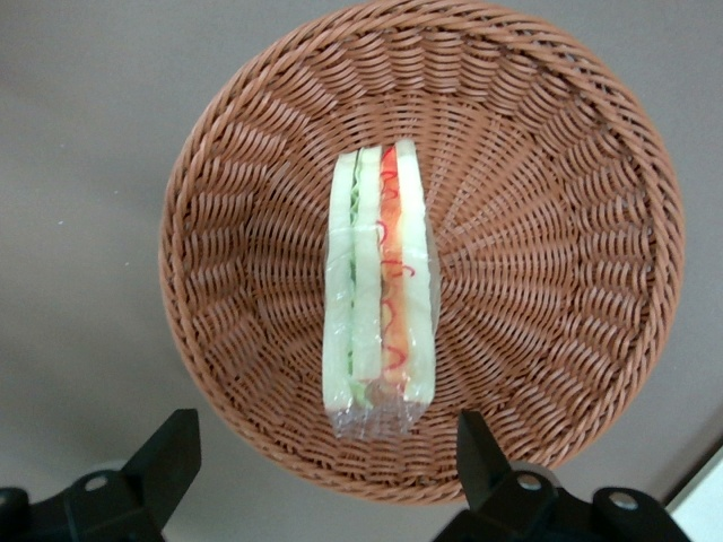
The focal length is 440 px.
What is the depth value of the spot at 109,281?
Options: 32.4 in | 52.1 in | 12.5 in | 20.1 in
12.5 in
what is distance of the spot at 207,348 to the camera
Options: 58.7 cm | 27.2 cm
27.2 cm
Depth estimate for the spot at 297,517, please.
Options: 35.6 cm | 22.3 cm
35.6 cm
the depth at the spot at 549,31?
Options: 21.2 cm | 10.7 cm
21.2 cm
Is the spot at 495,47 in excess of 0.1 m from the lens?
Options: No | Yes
Yes
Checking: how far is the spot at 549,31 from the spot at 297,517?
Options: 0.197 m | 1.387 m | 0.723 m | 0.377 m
0.377 m
